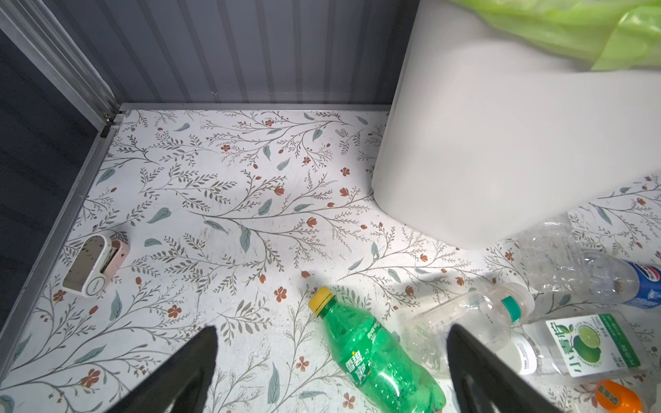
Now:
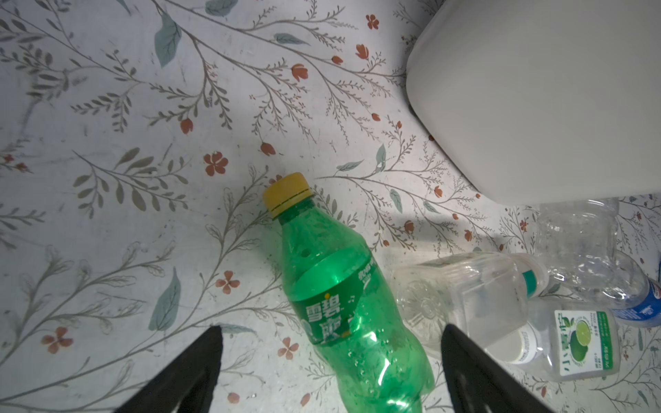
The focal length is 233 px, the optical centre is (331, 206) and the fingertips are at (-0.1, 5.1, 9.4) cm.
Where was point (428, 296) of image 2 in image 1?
[424, 337]
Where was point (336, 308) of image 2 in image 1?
[360, 359]
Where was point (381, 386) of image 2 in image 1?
[402, 403]
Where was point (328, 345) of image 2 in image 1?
[363, 384]
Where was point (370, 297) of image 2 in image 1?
[379, 347]
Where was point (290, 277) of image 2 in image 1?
[336, 349]
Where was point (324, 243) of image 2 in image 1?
[352, 322]
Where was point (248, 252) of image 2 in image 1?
[309, 341]
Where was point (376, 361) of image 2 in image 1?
[393, 386]
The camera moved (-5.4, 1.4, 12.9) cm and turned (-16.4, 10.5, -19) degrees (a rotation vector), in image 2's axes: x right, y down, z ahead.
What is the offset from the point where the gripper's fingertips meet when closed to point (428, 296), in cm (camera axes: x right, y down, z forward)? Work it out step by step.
Same point in image 1: (424, 337)
Lens distortion: small
Without the rotation = (424, 337) rotated by (16.4, -10.5, 19) degrees = (340, 270)
Disparity in x = 340 − 428 = -88 px
Pixels from centre = 340 − 331 = 9 px
Depth = (focal length × move right − pixels from centre × move ahead) / disparity = (233 × (-5.4) − 9 × 12.9) / (-88) = (-1258.2 − 116.1) / (-88) = -1374.3 / (-88) = 15.6 cm
Right of the camera ≈ 6.6 cm
Down from the camera ≈ 5.7 cm
Offset = (right, down, depth) − fingertips = (6.6, 5.7, 15.6) − (-0.1, 5.1, 9.4) = (6.7, 0.6, 6.2) cm
Is that point where the fingertips would close? no
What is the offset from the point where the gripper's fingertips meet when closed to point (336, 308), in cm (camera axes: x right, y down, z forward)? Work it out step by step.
Same point in image 1: (360, 359)
Lens distortion: small, but non-square pixels can throw off triangulation
Depth ≈ 12.6 cm
Right of the camera ≈ 0.3 cm
Down from the camera ≈ 5.2 cm
Offset = (right, down, depth) − fingertips = (0.3, 5.2, 12.6) − (-0.1, 5.1, 9.4) = (0.4, 0.1, 3.2) cm
Is that point where the fingertips would close? no
